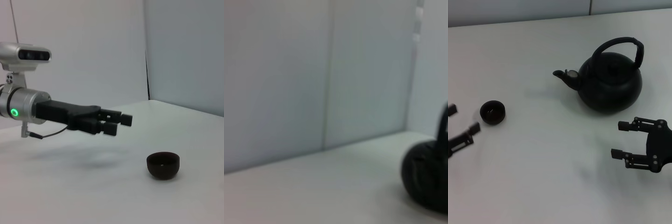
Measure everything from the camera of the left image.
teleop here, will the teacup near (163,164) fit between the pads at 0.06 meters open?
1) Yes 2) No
1)
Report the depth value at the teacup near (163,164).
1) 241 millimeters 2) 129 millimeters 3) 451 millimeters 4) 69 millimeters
3)
